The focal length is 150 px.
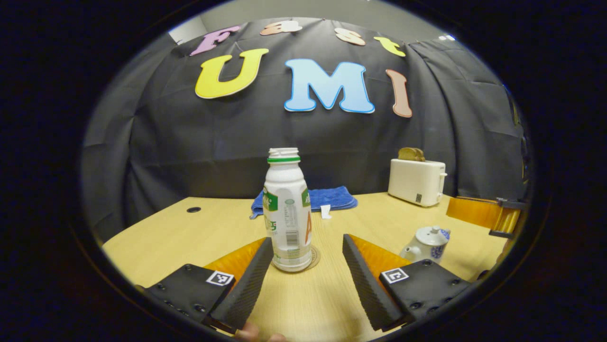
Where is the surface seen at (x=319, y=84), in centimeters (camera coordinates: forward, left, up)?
(52.5, -6.3, 42.2)

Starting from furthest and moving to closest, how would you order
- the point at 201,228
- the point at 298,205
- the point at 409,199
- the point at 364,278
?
the point at 409,199 → the point at 201,228 → the point at 298,205 → the point at 364,278

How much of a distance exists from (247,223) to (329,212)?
239mm

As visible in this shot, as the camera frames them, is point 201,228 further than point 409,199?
No

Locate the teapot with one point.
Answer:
[425,242]

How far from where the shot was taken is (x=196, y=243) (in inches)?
9.44

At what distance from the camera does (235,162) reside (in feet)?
1.811

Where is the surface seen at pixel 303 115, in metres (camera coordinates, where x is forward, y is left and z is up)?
(0.544, 0.003, 0.256)

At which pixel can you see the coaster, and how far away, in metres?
[314, 259], 0.218 metres

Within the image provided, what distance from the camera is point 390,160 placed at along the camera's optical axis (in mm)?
592

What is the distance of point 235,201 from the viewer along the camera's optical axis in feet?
1.798

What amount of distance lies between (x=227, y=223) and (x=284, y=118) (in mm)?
455

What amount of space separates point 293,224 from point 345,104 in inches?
22.29

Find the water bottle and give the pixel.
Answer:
(287,212)

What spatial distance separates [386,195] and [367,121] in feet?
1.177

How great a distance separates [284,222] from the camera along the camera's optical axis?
16.4 cm

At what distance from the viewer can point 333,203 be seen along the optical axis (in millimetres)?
458

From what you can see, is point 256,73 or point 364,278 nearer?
point 364,278

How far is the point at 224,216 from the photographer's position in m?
0.405

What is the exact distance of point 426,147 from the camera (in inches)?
23.09
